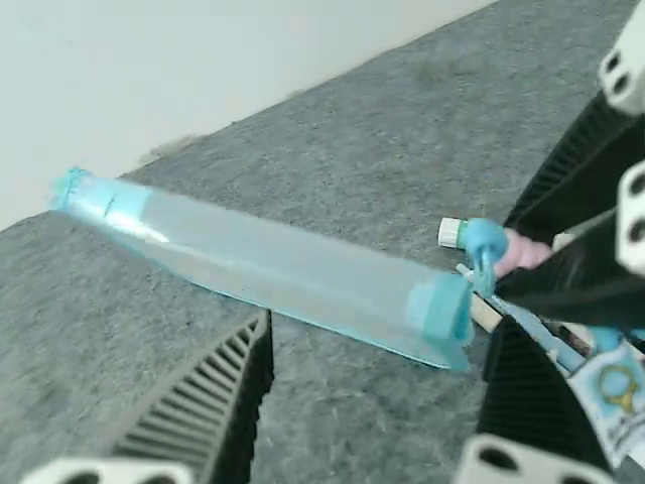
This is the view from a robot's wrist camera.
depth to the pale wall seen at (202, 61) (mm): 386
farther object (the spot at (423, 204) | the spot at (391, 56)): spot at (391, 56)
depth of the spot at (458, 20) (mm): 448
the spot at (180, 456) camera range (mm): 78
3D distance between the spot at (45, 227) and the pale wall seen at (202, 61) (mm): 200
the spot at (523, 154) depth (mm): 313
the spot at (45, 227) distance to camera (mm): 404
camera range to the spot at (506, 82) (mm): 363
